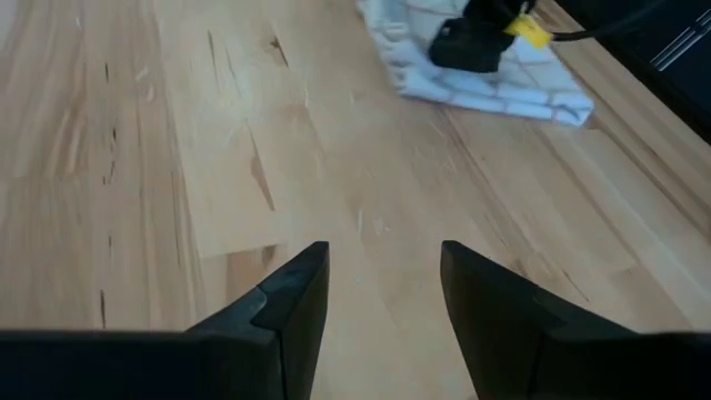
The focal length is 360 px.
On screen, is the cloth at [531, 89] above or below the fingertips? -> Above.
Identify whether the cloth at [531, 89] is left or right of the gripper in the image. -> Right.
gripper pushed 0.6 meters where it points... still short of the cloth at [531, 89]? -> No.
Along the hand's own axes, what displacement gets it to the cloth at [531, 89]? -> 0.168 meters right, 0.034 meters up, 0.286 meters forward.
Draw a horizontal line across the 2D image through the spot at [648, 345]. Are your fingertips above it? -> Yes.
